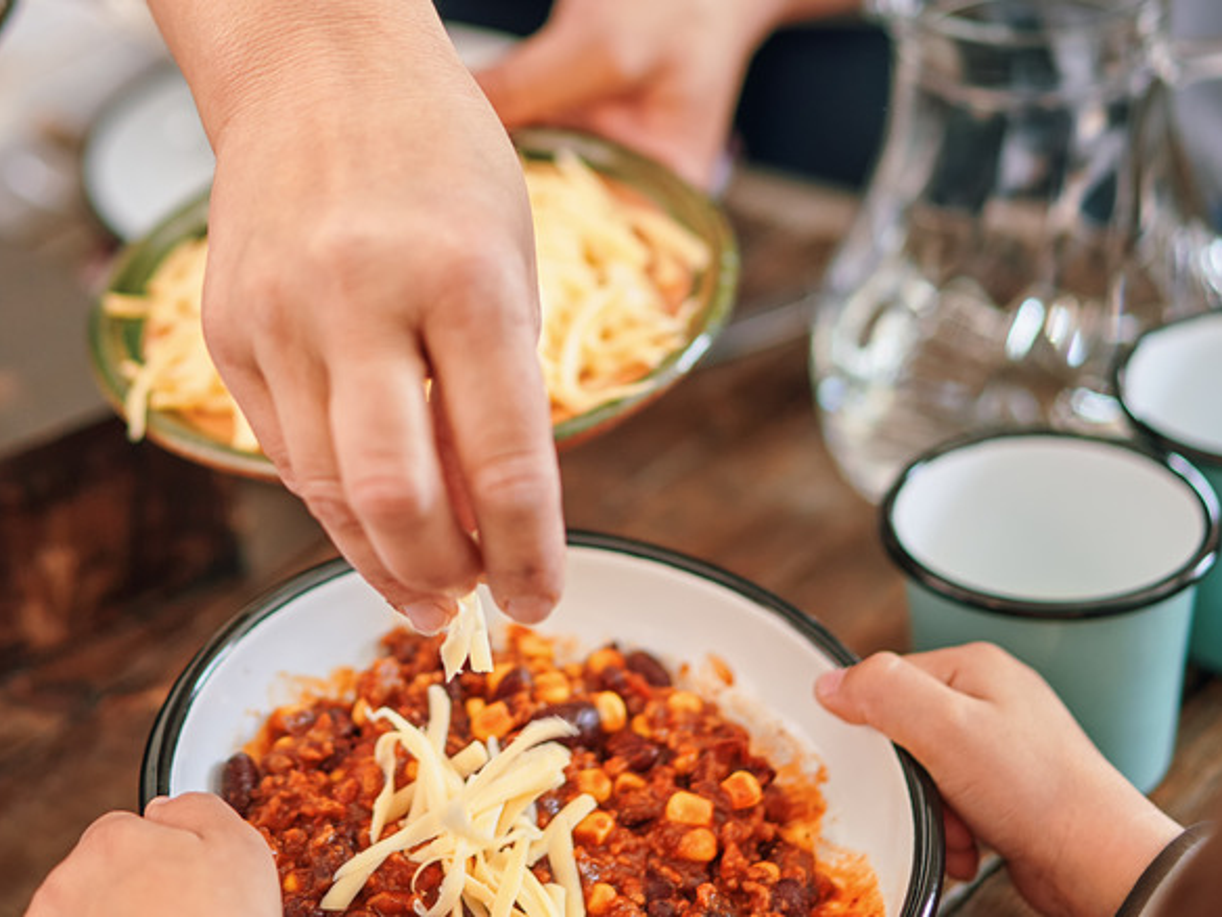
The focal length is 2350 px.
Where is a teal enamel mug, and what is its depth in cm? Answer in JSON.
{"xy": [1061, 570], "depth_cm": 62.5}
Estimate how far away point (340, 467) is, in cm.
43.6
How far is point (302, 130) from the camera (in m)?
0.452
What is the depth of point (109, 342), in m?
0.646
